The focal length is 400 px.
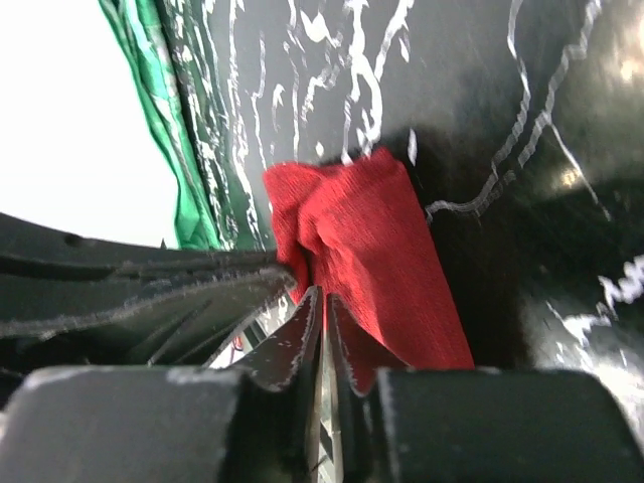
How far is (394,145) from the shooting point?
130mm

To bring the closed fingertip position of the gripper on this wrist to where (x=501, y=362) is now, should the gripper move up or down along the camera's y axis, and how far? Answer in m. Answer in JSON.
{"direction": "down", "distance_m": 0.018}

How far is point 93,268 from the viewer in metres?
0.137

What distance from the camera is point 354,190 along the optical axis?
0.119 metres

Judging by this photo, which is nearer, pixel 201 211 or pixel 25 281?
pixel 25 281

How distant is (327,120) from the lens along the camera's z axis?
0.522ft

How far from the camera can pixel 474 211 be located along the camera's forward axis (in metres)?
0.111

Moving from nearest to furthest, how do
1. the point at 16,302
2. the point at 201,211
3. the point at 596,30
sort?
the point at 596,30
the point at 16,302
the point at 201,211

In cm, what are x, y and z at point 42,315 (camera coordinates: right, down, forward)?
(-8.6, 2.1, 11.9)

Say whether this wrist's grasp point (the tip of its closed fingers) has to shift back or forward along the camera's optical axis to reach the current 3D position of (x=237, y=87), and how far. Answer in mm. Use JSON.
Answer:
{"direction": "forward", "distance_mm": 79}

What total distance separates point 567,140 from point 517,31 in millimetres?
25

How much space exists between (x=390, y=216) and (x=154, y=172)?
336 millimetres

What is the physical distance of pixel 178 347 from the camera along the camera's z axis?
156 millimetres

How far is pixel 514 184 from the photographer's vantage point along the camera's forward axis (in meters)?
0.097

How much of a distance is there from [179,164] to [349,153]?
264mm

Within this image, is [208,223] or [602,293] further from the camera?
[208,223]

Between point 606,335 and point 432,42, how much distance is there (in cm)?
8.4

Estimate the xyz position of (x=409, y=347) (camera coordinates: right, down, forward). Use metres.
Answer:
(0.025, 0.031, 0.119)

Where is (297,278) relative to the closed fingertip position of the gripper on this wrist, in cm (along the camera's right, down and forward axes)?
(-1.1, -0.5, 2.1)

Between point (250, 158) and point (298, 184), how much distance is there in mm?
125

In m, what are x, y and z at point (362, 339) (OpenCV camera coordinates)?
(0.009, 0.022, 0.093)

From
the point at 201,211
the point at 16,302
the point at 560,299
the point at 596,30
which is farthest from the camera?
the point at 201,211

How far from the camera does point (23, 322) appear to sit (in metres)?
0.115

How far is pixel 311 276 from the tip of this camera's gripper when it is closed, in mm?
24

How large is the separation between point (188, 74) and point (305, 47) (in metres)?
0.188

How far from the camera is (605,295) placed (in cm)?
8.8

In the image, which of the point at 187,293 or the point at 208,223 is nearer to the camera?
the point at 187,293
